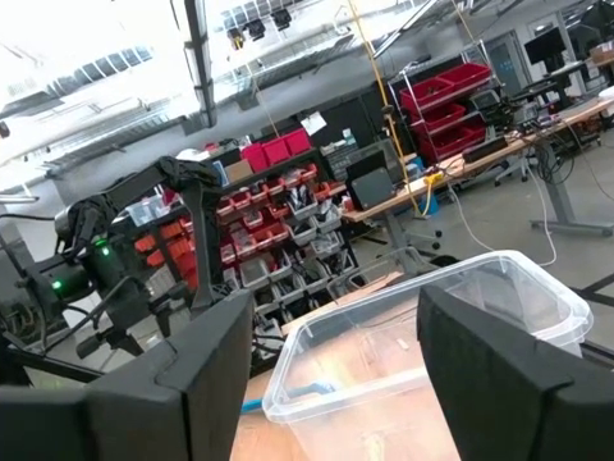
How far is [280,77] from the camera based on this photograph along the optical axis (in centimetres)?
493.9

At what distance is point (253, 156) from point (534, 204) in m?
2.635

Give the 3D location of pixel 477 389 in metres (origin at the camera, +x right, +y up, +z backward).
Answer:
(0.032, -0.030, -0.077)

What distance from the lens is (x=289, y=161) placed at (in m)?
2.328

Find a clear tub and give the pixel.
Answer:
[380,338]

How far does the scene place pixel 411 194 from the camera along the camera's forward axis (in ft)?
7.817

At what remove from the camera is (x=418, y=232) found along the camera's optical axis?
13.661 ft

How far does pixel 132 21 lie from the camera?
3406mm

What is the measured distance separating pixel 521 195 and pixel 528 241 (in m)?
1.284

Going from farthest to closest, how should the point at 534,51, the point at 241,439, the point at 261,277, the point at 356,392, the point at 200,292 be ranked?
the point at 534,51, the point at 261,277, the point at 200,292, the point at 241,439, the point at 356,392

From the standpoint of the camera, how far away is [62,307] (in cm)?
54.6

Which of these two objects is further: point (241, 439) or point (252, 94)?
point (252, 94)

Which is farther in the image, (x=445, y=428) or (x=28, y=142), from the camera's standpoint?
(x=28, y=142)

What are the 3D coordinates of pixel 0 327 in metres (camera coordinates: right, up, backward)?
(-0.521, -0.164, -0.676)

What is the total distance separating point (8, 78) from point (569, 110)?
447.4 cm

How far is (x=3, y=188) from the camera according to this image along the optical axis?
4.483m

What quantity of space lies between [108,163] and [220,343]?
17.560ft

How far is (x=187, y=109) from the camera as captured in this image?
480.4 cm
